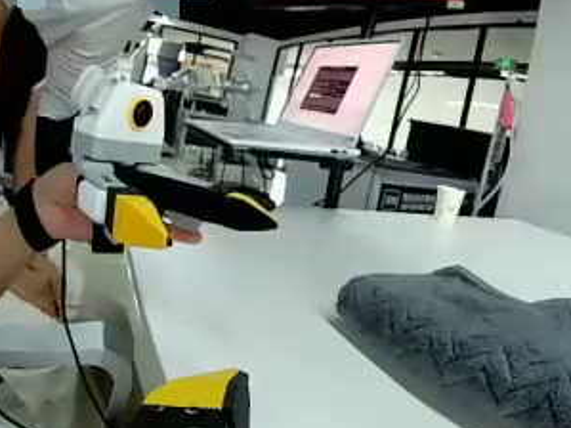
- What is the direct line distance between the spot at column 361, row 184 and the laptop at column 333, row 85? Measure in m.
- The vector from the spot at column 361, row 184 to the laptop at column 333, row 85 has a length of 1.70 m.
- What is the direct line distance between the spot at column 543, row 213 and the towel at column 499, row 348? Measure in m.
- The vector from the spot at column 543, row 213 to the towel at column 499, row 348 has a length of 2.65 m.
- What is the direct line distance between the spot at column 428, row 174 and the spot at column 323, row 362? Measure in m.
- The vector from the spot at column 428, row 174 to the spot at column 323, row 362 has a length of 2.50 m.
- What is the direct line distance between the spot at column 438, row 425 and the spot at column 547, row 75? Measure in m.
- The vector from the spot at column 438, row 425 to the spot at column 547, row 75 has a length of 2.92 m.
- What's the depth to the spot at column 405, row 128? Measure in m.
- The depth of the spot at column 405, row 128 is 4.44 m.
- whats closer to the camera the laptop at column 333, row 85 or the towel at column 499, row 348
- Between the towel at column 499, row 348 and the laptop at column 333, row 85, the nearer to the camera turns out to be the towel.
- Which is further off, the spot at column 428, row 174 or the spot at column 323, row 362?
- Between the spot at column 428, row 174 and the spot at column 323, row 362, the greater distance from the camera belongs to the spot at column 428, row 174.
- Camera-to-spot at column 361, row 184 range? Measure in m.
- From the viewpoint of this photo, the spot at column 361, row 184 is 2.51 m away.
